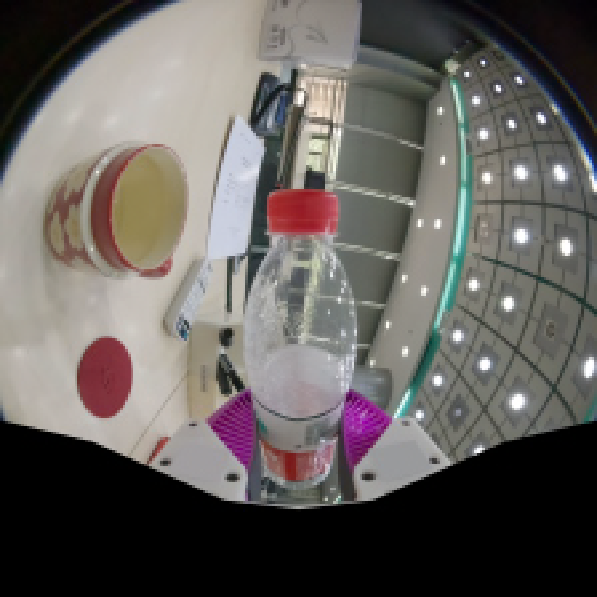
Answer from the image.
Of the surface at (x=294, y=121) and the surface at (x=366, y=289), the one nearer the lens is the surface at (x=294, y=121).
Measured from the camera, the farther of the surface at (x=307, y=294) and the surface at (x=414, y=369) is the surface at (x=414, y=369).
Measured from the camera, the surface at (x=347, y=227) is 4.7 m away.
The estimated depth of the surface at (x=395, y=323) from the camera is 4.6 m.
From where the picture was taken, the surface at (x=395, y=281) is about 5.0 m away.
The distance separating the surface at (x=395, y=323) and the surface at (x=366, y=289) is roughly 1.1 m.
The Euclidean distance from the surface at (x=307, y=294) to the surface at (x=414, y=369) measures 4.0 m.
